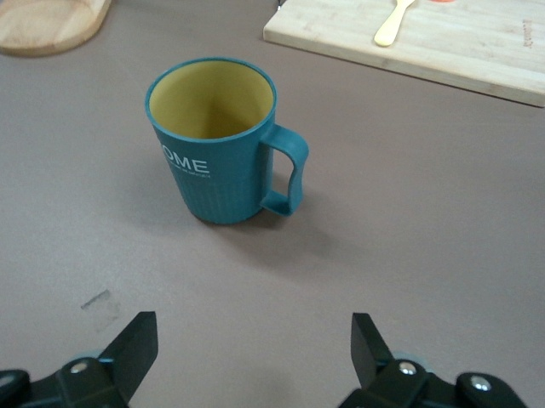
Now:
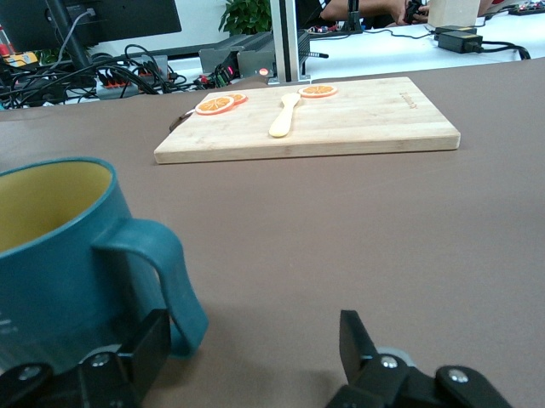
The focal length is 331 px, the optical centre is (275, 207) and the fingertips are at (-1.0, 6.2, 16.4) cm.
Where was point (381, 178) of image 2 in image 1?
[459, 118]
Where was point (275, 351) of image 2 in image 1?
[337, 228]
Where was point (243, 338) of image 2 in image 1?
[317, 213]
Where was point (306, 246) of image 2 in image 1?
[376, 160]
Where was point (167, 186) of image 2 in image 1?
[271, 68]
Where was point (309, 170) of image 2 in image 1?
[398, 89]
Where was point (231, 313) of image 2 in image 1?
[311, 193]
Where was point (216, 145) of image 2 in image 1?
[322, 38]
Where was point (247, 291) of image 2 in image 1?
[325, 181]
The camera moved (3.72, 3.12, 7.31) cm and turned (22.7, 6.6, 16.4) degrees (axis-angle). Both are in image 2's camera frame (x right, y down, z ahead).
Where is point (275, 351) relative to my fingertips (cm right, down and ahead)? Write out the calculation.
Same point in image 1: (337, 228)
Lens distortion: small
Without the rotation = (337, 228) rotated by (-22.7, -6.6, -16.4) degrees = (326, 352)
Disparity in x = 326 - 275 = 51 px
Pixels from centre = 326 - 275 = 51 px
Depth = (focal length * move right - pixels from centre * move ahead) / disparity = (331 * 3.72 - 51 * 7.31) / 51 = (1231.32 - 372.81) / 51 = 858.51 / 51 = 16.8 cm
Right of the camera = (x - centre x) * depth / focal length = (275 - 275) * 16.8 / 331 = 0.0 cm
Down from the camera = (y - centre y) * depth / focal length = (351 - 207) * 16.8 / 331 = 7.3 cm
Offset = (right, down, depth) - fingertips = (0.0, 7.3, 16.8) - (-1.0, 6.2, 16.4) = (1.0, 1.1, 0.4) cm
Would the fingertips close on that exact spot? maybe
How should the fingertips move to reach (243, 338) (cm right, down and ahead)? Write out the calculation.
Same point in image 1: (317, 213)
Lens distortion: small
Without the rotation = (317, 213) rotated by (-22.7, -6.6, -16.4) degrees = (300, 342)
Disparity in x = 300 - 243 = 57 px
Pixels from centre = 300 - 275 = 25 px
Depth = (focal length * move right - pixels from centre * move ahead) / disparity = (331 * 3.72 - 25 * 7.31) / 57 = (1231.32 - 182.75) / 57 = 1048.57 / 57 = 18.4 cm
Right of the camera = (x - centre x) * depth / focal length = (243 - 275) * 18.4 / 331 = -1.8 cm
Down from the camera = (y - centre y) * depth / focal length = (338 - 207) * 18.4 / 331 = 7.3 cm
Offset = (right, down, depth) - fingertips = (-1.8, 7.3, 18.4) - (-1.0, 6.2, 16.4) = (-0.8, 1.1, 2.0) cm
Would the fingertips close on that exact spot? no
